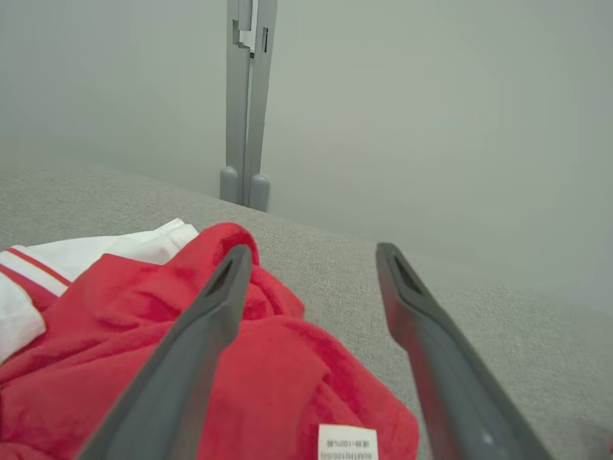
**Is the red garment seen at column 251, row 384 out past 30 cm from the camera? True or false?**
false

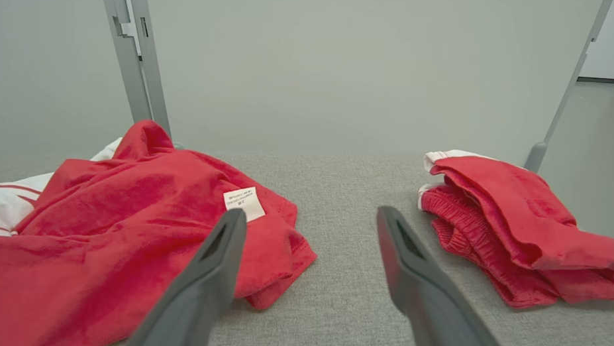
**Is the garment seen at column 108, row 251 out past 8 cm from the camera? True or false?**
true

